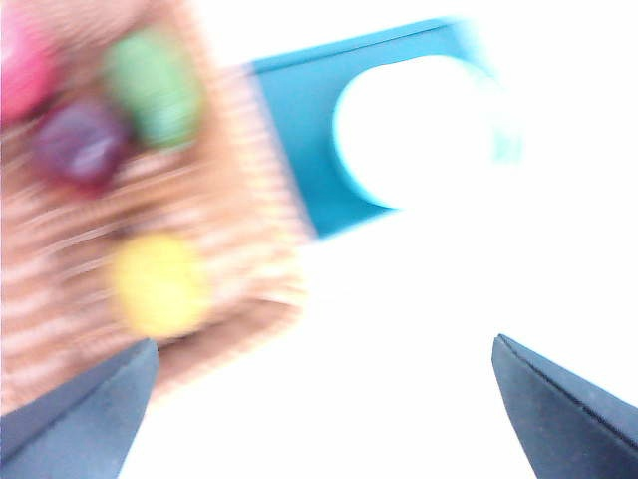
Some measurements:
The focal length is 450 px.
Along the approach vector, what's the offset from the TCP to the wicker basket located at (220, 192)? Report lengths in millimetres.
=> 228 mm.
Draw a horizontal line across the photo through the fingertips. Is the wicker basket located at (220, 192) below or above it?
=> Above.
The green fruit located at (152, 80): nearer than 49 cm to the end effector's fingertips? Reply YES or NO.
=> YES.
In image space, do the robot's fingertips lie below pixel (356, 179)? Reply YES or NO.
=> YES.
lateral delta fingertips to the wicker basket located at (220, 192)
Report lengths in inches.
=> Left: 3.2 in.
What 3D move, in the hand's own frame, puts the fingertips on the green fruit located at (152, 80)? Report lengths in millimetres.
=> Left: 112 mm, up: 65 mm, forward: 202 mm.
